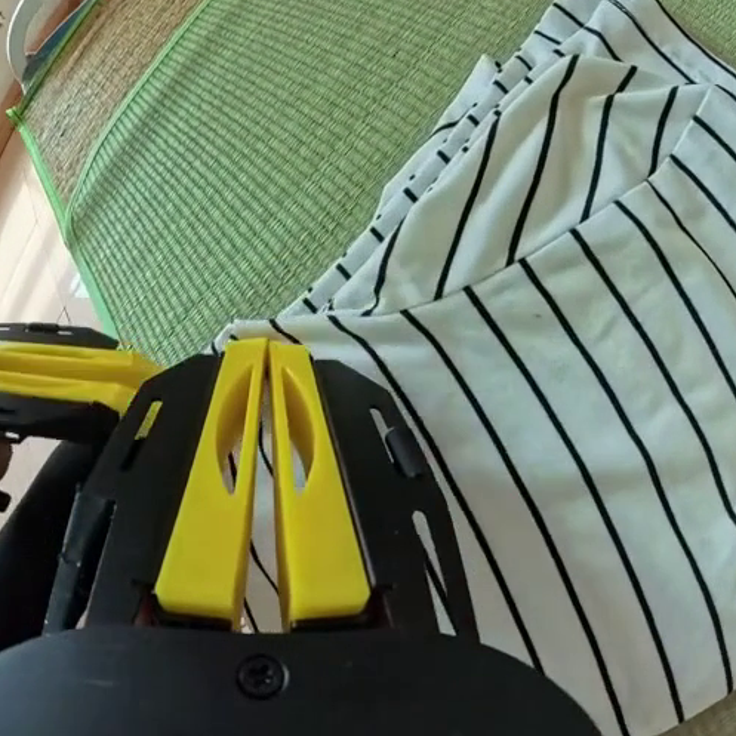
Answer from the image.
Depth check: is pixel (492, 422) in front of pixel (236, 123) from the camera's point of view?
yep
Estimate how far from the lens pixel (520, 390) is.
around 18.5 centimetres
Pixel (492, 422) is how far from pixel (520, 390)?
around 1.9 centimetres
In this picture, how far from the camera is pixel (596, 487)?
around 17.0 centimetres
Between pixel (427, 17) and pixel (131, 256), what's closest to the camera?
pixel (427, 17)
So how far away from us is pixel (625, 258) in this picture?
around 17.0 centimetres
